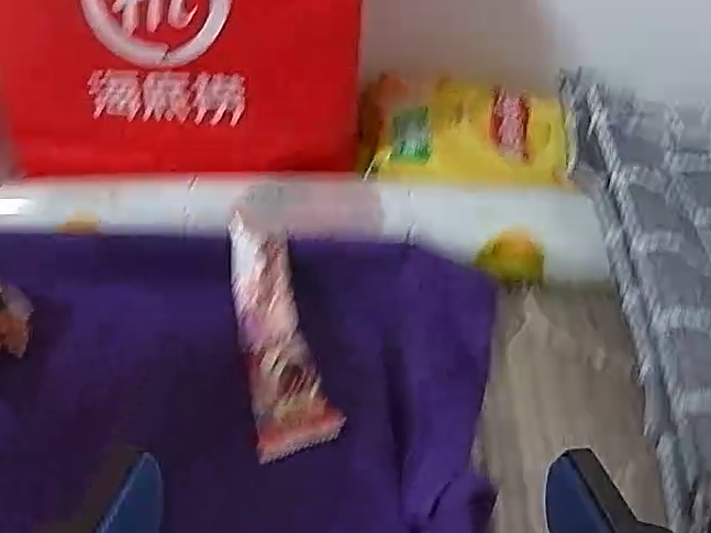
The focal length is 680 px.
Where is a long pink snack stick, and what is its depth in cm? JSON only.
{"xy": [280, 341], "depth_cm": 31.8}
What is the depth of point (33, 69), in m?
0.363
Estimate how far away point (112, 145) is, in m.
0.400
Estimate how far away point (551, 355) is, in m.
0.367
